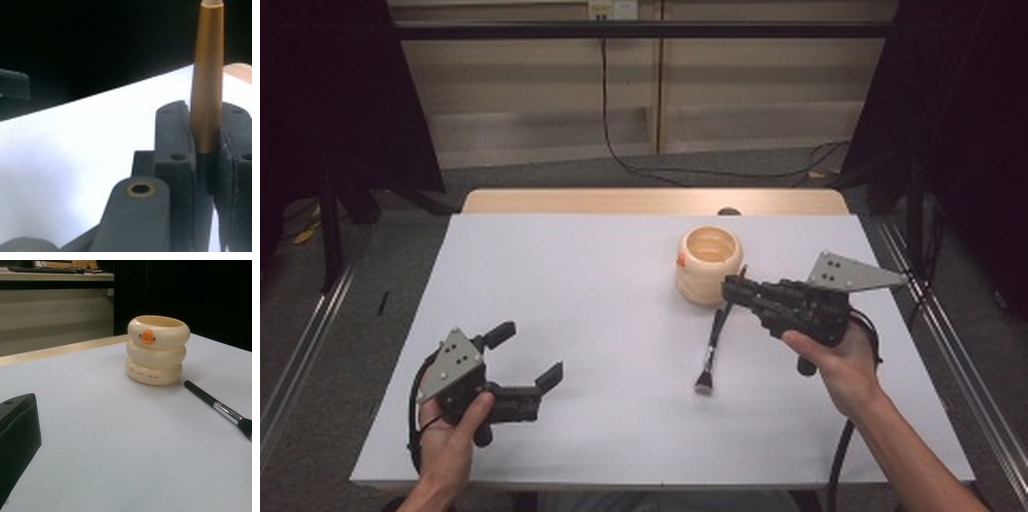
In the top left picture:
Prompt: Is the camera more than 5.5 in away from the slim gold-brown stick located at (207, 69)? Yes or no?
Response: No.

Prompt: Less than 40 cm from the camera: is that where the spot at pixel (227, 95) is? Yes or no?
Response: No.

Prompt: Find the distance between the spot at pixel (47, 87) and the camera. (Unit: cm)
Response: 113.5

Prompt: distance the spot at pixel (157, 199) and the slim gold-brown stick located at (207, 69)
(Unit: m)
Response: 0.035

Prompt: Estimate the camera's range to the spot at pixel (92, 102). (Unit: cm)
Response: 57.8

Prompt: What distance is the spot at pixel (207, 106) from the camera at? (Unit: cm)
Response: 8.7

